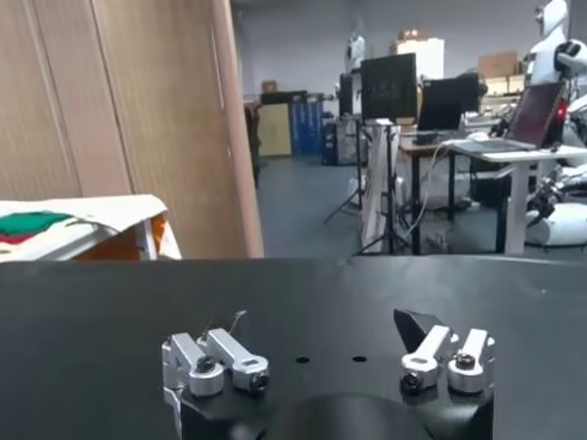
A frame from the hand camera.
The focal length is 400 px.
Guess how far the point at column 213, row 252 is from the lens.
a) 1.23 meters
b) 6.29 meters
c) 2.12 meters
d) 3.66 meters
c)
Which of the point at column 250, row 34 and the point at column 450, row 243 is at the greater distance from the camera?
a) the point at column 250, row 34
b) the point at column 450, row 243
a)
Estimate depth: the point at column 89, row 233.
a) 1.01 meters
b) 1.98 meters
a)
